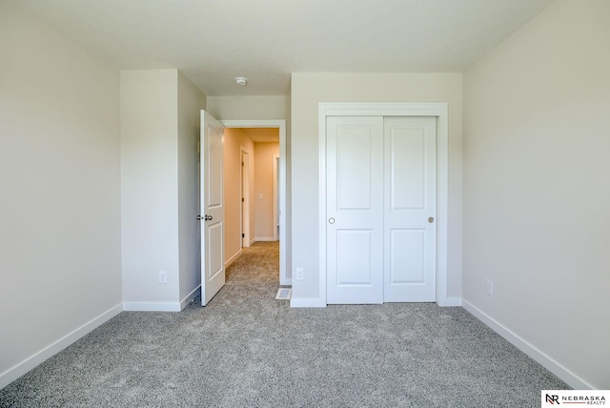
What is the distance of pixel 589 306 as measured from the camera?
59.8 inches

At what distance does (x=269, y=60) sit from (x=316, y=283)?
2.25 metres

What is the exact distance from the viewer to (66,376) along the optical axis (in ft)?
5.61

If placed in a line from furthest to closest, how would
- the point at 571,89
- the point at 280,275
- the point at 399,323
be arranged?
1. the point at 280,275
2. the point at 399,323
3. the point at 571,89

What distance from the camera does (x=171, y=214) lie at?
264cm

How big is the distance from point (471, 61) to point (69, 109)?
350cm

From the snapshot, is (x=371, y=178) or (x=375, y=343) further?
(x=371, y=178)

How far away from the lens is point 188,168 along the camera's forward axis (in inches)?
113

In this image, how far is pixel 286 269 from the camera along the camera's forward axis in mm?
3467

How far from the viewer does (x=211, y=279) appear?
2941 millimetres

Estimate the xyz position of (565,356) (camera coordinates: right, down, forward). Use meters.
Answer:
(1.64, 0.96, 1.65)

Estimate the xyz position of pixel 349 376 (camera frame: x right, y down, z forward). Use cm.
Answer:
(29, 111, 170)

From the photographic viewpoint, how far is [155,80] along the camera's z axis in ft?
8.61

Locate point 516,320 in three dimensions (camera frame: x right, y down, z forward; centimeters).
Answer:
(164, 91, 204)

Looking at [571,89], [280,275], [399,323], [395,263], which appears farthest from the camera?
[280,275]

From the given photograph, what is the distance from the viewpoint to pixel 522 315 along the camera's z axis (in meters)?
1.98

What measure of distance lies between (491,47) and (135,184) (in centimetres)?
350

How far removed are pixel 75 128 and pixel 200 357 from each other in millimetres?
2062

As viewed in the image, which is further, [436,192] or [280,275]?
[280,275]

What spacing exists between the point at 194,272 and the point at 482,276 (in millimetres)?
3006

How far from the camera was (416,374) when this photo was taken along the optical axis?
1717 mm

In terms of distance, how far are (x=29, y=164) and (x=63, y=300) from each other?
105 cm
